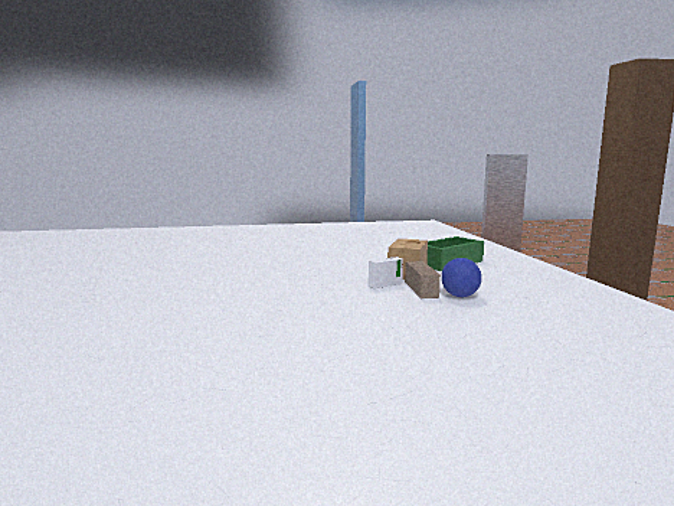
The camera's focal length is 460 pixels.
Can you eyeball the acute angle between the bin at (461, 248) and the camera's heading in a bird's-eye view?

52°

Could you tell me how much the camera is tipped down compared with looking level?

13°

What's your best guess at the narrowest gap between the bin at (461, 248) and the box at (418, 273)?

8.3 centimeters

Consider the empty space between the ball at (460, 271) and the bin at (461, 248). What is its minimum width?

11.3 centimeters

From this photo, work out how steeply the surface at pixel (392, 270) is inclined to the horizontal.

90°

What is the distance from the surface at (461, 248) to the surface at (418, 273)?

20.5 centimeters

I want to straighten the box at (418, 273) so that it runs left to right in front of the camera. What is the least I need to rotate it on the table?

83°

